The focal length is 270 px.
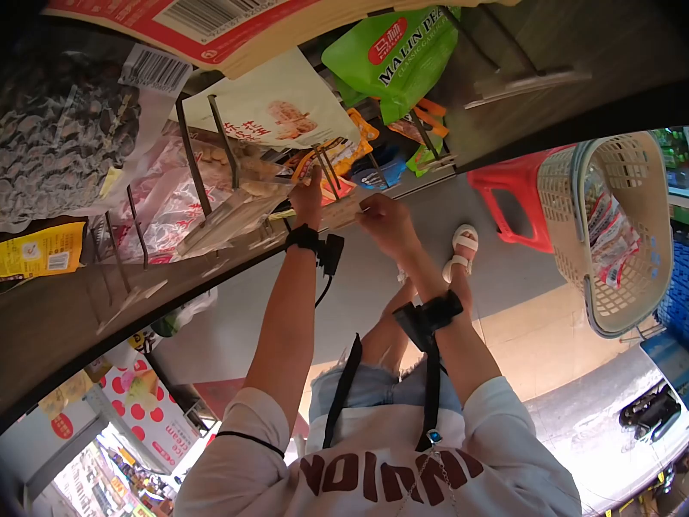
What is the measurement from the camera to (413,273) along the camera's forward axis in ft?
1.059

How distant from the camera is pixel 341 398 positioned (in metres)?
0.438

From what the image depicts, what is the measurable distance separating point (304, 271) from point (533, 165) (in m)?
0.596

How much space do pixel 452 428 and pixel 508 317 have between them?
119.3cm

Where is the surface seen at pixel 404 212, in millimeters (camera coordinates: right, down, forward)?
(81, -64, 353)

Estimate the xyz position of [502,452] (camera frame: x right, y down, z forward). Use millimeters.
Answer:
(160, 196, 177)

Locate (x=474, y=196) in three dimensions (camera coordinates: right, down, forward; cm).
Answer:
(56.4, -27.3, 103.2)

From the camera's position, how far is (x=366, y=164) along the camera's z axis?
0.698 m

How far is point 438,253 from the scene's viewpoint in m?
1.019

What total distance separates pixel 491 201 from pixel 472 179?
157 millimetres

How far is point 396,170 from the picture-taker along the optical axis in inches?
29.16

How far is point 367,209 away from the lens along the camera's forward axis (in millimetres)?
393

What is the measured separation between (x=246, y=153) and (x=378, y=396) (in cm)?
47.6

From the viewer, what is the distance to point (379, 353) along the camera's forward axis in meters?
0.570

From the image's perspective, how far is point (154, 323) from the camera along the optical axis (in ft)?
1.489

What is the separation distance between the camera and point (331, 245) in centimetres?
43.6
